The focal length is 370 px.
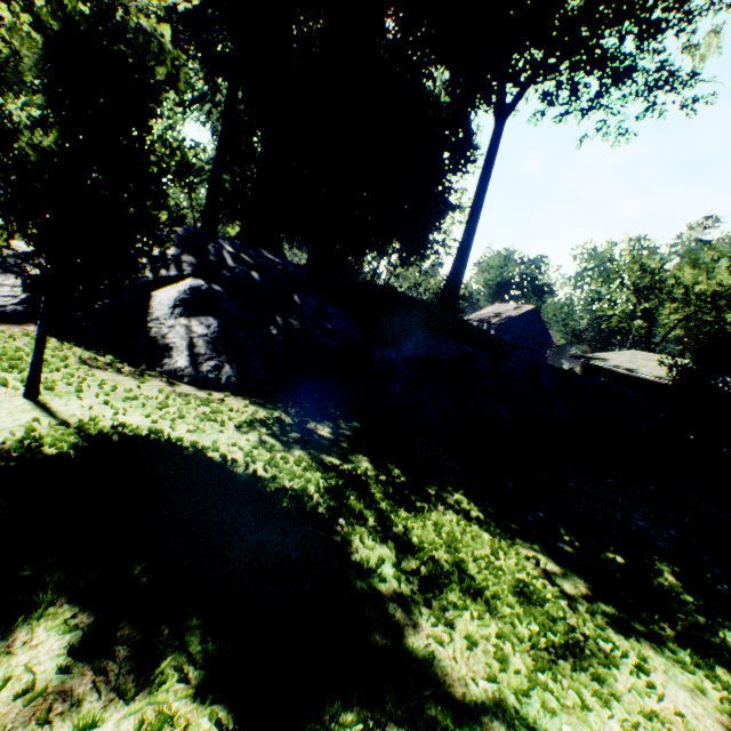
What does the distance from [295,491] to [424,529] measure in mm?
1545

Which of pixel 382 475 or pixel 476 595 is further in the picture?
pixel 382 475

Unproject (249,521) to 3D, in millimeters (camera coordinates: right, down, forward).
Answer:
(-1108, 1490, 3492)

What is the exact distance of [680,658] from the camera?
3.29m

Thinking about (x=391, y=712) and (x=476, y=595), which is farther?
(x=476, y=595)

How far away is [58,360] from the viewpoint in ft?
19.4

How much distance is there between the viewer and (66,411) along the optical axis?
4.51m

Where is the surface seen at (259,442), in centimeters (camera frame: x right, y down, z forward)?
(-152, 111, 525)

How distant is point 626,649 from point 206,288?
8.19 meters

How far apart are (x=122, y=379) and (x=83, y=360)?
0.87 m

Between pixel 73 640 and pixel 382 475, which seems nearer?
pixel 73 640

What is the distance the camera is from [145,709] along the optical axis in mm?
1838

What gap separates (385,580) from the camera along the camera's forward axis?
10.5 feet

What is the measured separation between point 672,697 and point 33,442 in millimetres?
6115

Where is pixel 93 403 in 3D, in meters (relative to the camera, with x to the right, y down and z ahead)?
(-3.67, 0.51, 4.92)

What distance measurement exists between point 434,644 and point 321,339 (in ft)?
21.0

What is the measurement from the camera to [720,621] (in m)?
4.05

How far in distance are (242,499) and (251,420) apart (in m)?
2.15

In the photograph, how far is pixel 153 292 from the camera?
25.4ft

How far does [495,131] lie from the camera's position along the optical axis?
1470 centimetres

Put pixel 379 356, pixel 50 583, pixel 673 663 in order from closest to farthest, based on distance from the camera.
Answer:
pixel 50 583
pixel 673 663
pixel 379 356

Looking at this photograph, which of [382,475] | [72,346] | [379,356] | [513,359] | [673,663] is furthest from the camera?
[513,359]

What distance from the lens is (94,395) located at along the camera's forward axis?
17.0 ft
